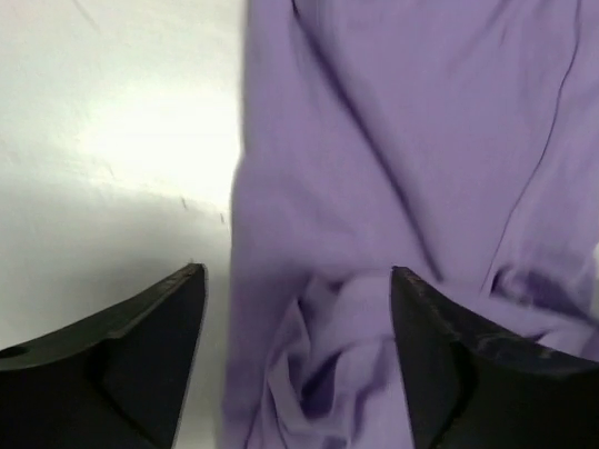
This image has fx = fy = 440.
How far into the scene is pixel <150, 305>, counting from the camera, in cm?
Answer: approximately 10.7 centimeters
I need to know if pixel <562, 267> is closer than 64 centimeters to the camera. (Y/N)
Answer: Y
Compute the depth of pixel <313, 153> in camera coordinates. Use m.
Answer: approximately 0.227 meters
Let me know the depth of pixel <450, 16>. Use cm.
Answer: approximately 25.0 centimeters
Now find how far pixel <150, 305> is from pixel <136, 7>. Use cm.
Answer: approximately 15.7 centimeters
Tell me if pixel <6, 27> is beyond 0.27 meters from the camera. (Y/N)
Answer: N
